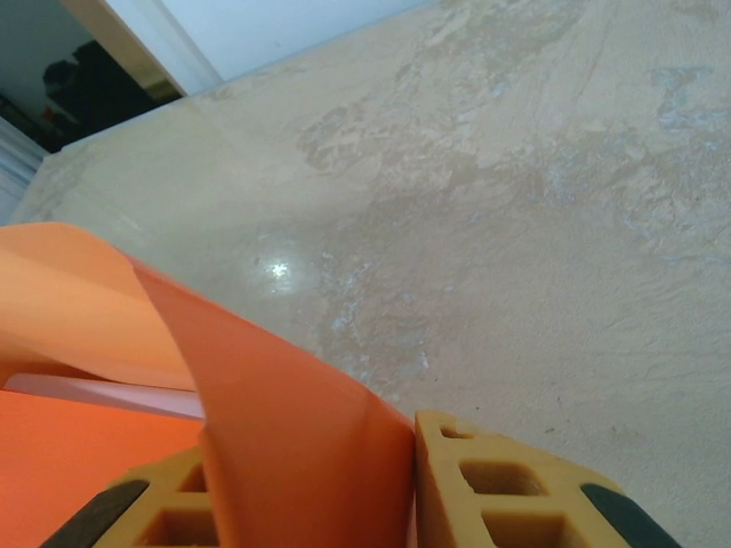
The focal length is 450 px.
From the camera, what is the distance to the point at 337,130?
0.395 meters

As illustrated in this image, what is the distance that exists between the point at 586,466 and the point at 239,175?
1.174ft

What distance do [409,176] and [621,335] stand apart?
17.7 cm

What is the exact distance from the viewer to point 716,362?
197 mm

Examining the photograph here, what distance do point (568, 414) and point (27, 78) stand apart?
298.2 cm

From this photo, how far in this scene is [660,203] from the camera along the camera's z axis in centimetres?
24.3

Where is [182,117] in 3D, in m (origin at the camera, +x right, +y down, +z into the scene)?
(-0.216, -0.185, 0.536)

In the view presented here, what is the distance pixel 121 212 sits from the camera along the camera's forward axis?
1.572ft

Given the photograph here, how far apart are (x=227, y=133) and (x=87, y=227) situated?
0.191 metres

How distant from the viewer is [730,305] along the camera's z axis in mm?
206

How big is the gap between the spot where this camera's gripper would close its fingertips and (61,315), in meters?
0.081

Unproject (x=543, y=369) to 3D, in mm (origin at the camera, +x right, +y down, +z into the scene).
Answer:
(91, 49, 226)

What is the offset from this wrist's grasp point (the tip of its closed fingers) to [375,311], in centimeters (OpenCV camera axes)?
(0.7, -0.9, 19.0)

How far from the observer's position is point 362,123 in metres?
0.385

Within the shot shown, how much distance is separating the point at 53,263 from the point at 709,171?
29.7 centimetres

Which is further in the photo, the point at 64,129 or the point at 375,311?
the point at 64,129

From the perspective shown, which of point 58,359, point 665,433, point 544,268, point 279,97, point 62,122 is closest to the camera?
point 58,359

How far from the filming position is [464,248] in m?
0.281

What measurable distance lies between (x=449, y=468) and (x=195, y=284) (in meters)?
0.335

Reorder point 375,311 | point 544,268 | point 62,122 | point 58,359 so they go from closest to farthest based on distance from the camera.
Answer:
1. point 58,359
2. point 544,268
3. point 375,311
4. point 62,122

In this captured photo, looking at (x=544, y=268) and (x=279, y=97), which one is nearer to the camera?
(x=544, y=268)

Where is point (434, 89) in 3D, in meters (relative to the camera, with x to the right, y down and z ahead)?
(0.059, -0.149, 0.368)

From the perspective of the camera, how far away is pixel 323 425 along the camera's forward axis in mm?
67

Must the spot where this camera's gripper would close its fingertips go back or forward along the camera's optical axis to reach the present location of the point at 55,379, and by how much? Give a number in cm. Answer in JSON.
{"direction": "forward", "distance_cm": 3.9}

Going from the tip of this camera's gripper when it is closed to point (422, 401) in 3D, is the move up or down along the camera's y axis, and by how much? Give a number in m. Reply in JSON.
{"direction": "down", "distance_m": 0.036}

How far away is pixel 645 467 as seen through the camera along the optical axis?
189 mm
